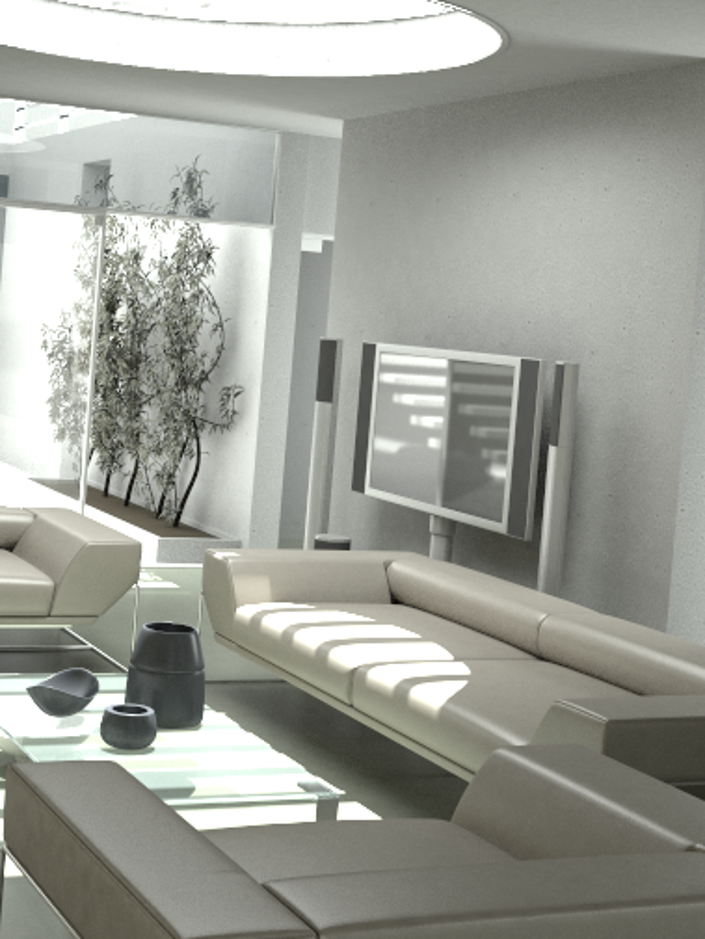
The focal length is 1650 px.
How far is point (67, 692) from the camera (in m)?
5.389
